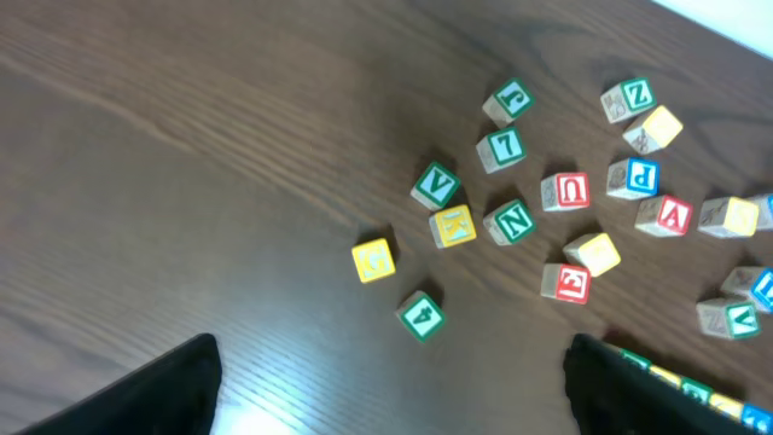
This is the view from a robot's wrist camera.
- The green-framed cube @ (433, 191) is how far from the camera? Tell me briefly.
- The green-framed cube @ (433, 191) appears at a camera distance of 33.8 centimeters.
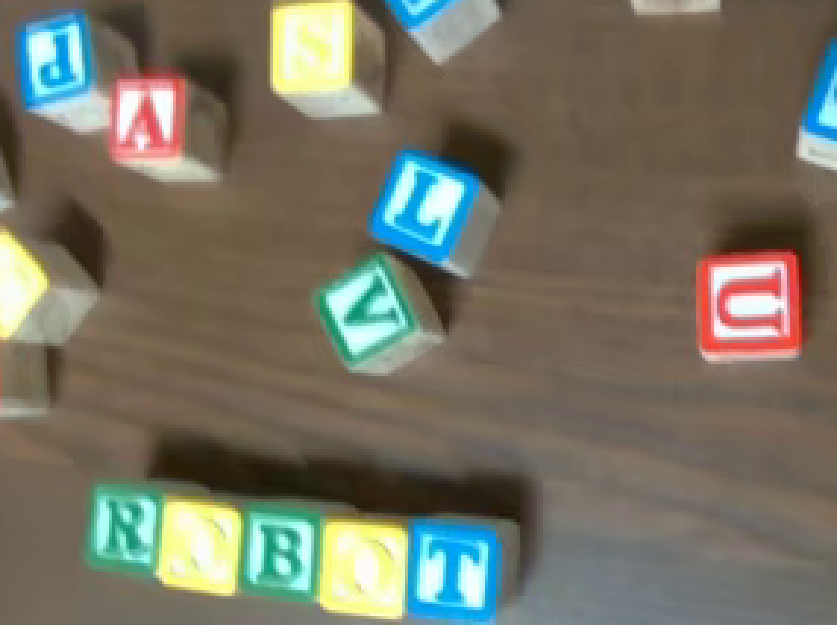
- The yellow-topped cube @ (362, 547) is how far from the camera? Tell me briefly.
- The yellow-topped cube @ (362, 547) appears at a camera distance of 31.2 centimeters.
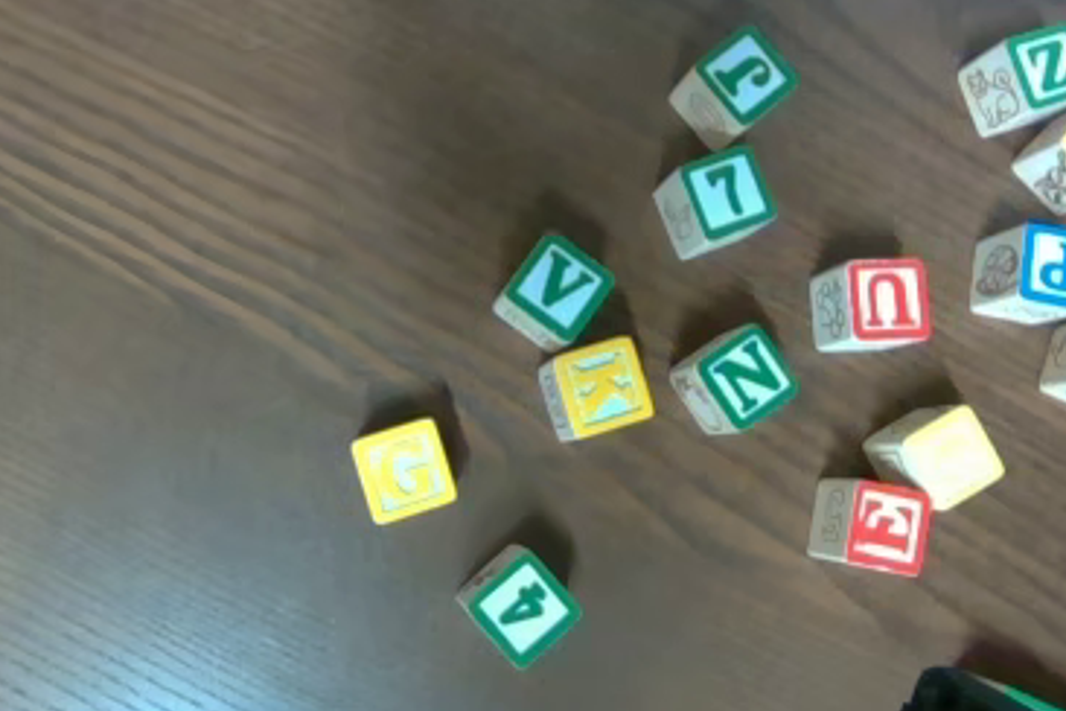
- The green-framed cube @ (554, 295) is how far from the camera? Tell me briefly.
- The green-framed cube @ (554, 295) appears at a camera distance of 33.6 centimeters.
